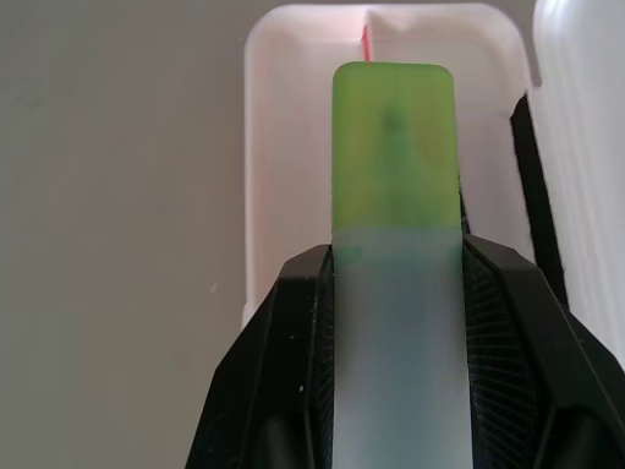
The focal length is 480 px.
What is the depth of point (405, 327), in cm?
8.6
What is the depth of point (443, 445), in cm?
8.4
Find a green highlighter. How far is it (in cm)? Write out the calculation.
Location: (401, 447)
Endpoints: (335, 285), (461, 285)
Size in the image = 461 - 335 = 126 px
Real size ≈ 2.3 cm
Distance from the camera = focal length * real size / size in the image = 480 * 2.3 / 126 = 8.8 cm
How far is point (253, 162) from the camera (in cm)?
14.8
